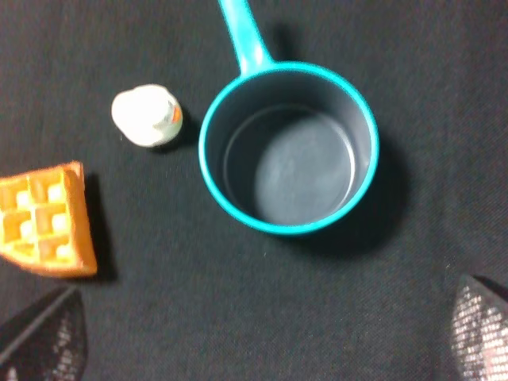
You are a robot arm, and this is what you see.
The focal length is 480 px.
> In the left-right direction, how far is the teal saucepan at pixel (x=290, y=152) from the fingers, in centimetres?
right by 3.0
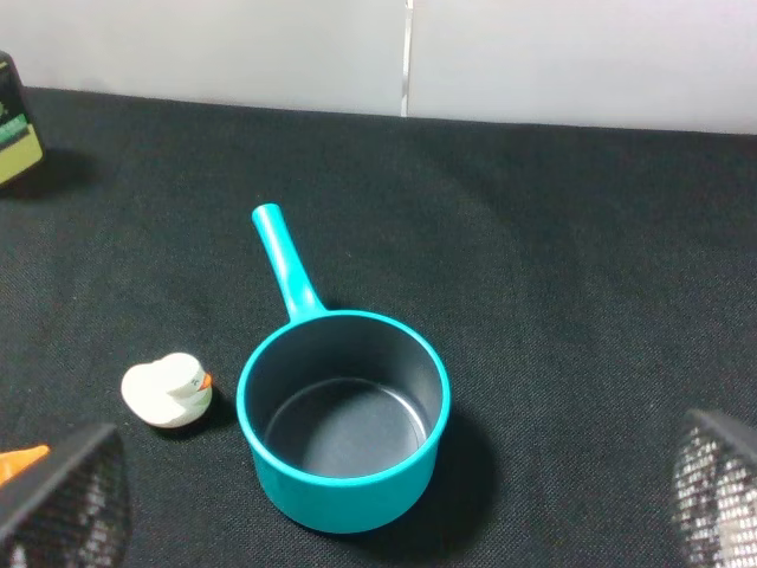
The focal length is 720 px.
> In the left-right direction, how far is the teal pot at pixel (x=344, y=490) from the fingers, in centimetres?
left by 1.4
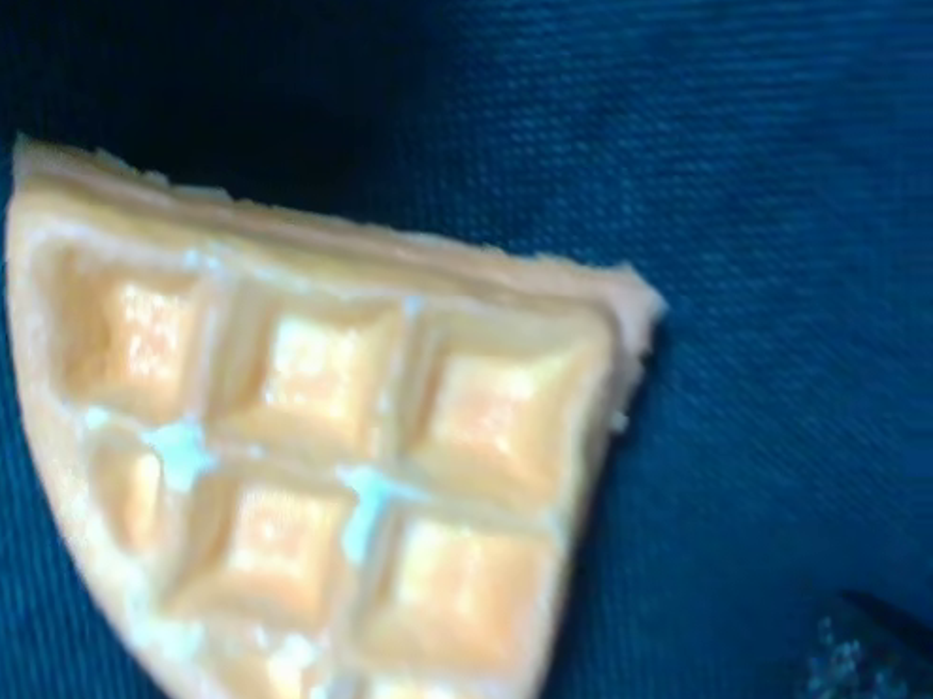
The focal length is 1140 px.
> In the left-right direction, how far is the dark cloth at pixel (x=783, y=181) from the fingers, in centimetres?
right by 6.2
